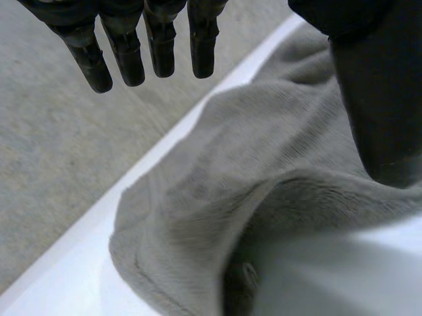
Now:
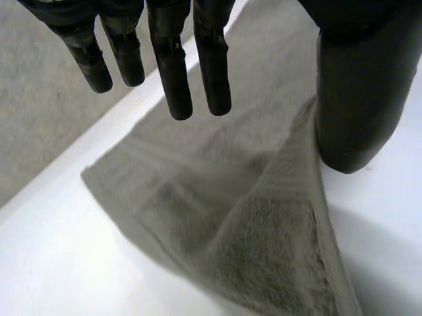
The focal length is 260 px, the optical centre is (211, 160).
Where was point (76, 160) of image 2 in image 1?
[89, 232]
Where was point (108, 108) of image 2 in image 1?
[123, 172]
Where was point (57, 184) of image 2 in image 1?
[66, 263]
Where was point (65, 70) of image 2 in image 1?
[81, 138]
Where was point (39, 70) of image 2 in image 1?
[55, 140]
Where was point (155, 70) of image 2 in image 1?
[171, 131]
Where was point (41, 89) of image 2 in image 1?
[56, 158]
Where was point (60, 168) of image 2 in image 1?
[70, 243]
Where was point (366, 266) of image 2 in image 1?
out of view
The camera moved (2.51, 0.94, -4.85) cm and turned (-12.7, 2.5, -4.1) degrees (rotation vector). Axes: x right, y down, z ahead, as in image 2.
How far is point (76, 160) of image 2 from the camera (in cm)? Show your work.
Same point in image 1: (89, 232)
Lens distortion: small
Corrected for the turn = (89, 232) rotated by (12.7, -2.5, 4.1) degrees = (76, 164)
Disparity in y = 164 - 160 = 4 px, too small to triangulate
Depth ≈ 50.2 cm
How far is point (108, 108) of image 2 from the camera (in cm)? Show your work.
Same point in image 1: (123, 172)
Lens distortion: small
Corrected for the turn = (123, 172) rotated by (12.7, -2.5, 4.1) degrees = (110, 107)
Disparity in x = 110 - 108 = 2 px, too small to triangulate
Depth ≈ 65.6 cm
